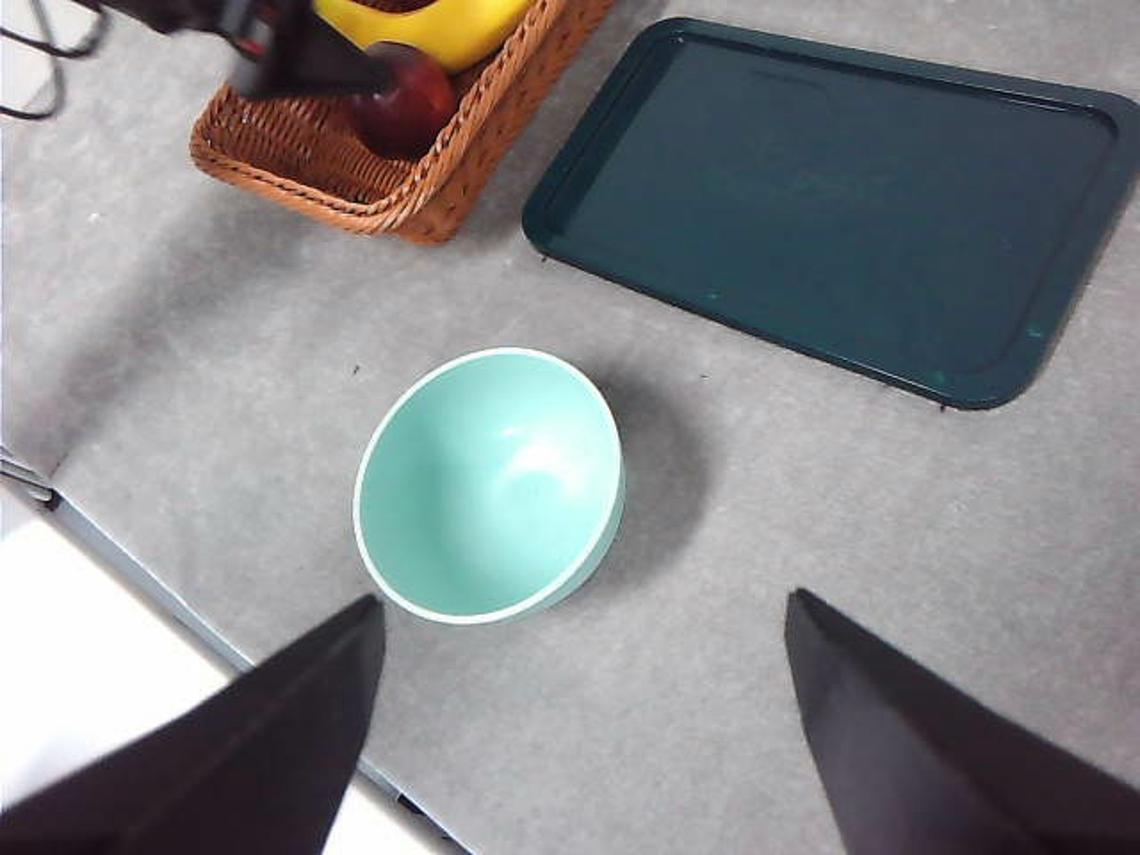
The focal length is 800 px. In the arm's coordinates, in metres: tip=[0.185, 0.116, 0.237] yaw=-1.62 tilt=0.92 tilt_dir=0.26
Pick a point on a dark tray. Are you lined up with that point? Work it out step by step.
Dark tray: pixel (838, 198)
Spot straight below the gripper: (792, 761)
Offset right in the picture ≈ 0.051 m
Offset up in the picture ≈ 0.247 m
Picture right, in the arm's axes = (cos(yaw), sin(yaw)) = (cos(-1.62), sin(-1.62)) = (-0.049, -0.999)
Picture up, in the arm's axes = (-sin(yaw), cos(yaw)) = (0.999, -0.049)
Move = offset right × picture right + offset up × picture up = 0.051 × (-0.049, -0.999) + 0.247 × (0.999, -0.049) = (0.244, -0.063) m
Target = tip + move = (0.185, 0.116) + (0.244, -0.063) = (0.429, 0.053) m
Distance to move = √(0.244² + (-0.063)²) = 0.252 m
Lined up (within 0.02 m)? 0.252 ≥ 0.02, so no
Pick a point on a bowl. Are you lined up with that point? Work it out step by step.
Bowl: pixel (490, 487)
Spot straight below the gripper: (792, 761)
Offset right in the picture ≈ -0.124 m
Offset up in the picture ≈ 0.120 m
Picture right, in the arm's axes = (cos(yaw), sin(yaw)) = (cos(-1.62), sin(-1.62)) = (-0.049, -0.999)
Picture up, in the arm's axes = (-sin(yaw), cos(yaw)) = (0.999, -0.049)
Move = offset right × picture right + offset up × picture up = -0.124 × (-0.049, -0.999) + 0.120 × (0.999, -0.049) = (0.126, 0.118) m
Target = tip + move = (0.185, 0.116) + (0.126, 0.118) = (0.311, 0.234) m
Distance to move = √(0.126² + 0.118²) = 0.173 m
Lined up (within 0.02 m)? 0.173 ≥ 0.02, so no
